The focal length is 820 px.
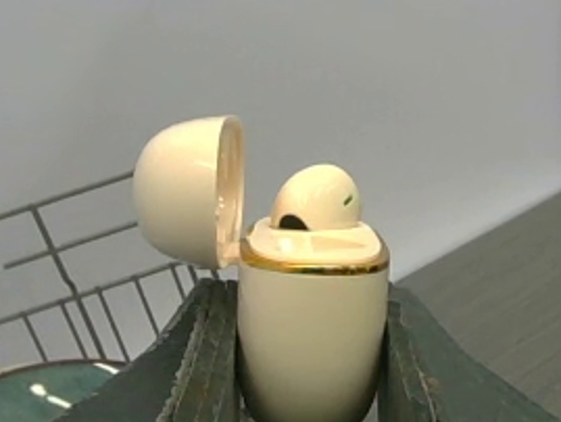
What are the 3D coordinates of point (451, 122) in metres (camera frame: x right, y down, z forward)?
(0.195, -0.101, 0.920)

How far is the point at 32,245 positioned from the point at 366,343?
65.7cm

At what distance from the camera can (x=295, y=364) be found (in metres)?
0.114

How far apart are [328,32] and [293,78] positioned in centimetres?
6.1

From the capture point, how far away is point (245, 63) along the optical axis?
79.3 centimetres

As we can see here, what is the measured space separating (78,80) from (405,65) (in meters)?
0.350

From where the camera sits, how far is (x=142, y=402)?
0.297ft

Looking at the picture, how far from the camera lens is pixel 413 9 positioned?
868 mm

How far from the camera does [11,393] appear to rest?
1.151 feet

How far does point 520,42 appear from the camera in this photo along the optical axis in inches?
37.13

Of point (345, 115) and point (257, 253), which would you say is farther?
point (345, 115)

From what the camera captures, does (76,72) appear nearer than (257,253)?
No

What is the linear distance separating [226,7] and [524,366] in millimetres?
421

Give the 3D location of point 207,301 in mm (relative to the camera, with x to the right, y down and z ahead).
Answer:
(-11, 14, 131)

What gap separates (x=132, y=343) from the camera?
2.553 feet

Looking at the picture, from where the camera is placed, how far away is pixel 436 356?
10.3 centimetres

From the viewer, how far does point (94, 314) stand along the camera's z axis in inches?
29.65

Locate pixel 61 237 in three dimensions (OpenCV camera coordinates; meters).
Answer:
(-0.193, 0.023, 0.739)

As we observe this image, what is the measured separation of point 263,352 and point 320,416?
0.040ft

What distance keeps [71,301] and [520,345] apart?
382 millimetres

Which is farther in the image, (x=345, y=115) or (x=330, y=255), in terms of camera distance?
(x=345, y=115)

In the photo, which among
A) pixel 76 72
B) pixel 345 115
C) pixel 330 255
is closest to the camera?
pixel 330 255

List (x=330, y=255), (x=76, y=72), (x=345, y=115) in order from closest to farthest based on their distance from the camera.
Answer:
(x=330, y=255) < (x=76, y=72) < (x=345, y=115)
